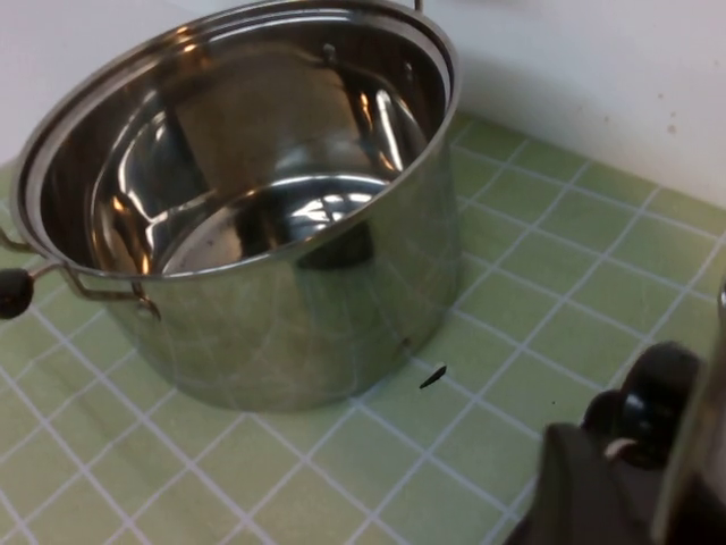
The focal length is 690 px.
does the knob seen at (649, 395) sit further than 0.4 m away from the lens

no

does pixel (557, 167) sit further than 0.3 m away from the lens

yes

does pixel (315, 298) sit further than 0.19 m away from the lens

yes

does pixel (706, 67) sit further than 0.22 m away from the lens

yes

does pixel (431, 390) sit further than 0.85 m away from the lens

no

